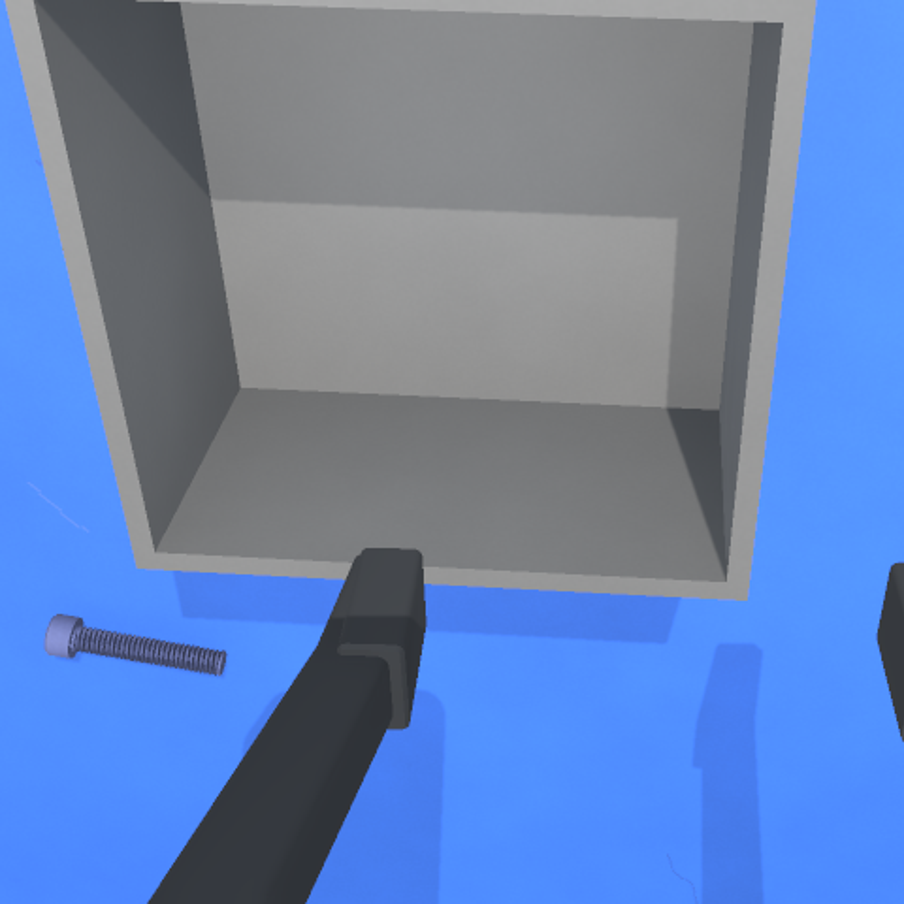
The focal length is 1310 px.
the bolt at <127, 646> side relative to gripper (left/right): left
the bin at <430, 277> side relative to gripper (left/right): left
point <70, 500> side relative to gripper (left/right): left
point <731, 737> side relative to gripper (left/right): right
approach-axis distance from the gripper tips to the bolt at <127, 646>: 8.2 centimetres
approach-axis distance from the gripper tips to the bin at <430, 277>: 8.0 centimetres
